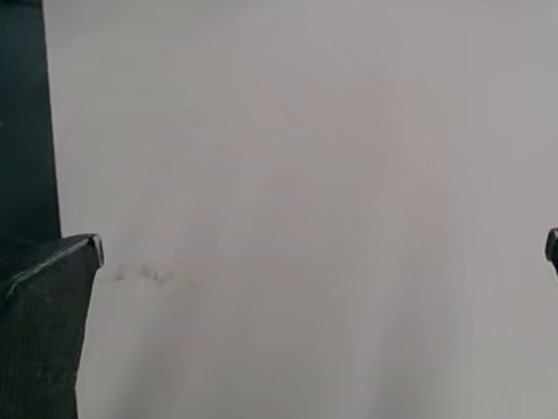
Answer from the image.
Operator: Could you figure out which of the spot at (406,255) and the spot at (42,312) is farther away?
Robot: The spot at (406,255).
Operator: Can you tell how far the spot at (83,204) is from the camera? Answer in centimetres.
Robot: 28.0 centimeters.
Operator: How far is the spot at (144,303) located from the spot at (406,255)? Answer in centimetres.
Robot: 9.8 centimeters.
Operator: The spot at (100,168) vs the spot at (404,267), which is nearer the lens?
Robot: The spot at (404,267).
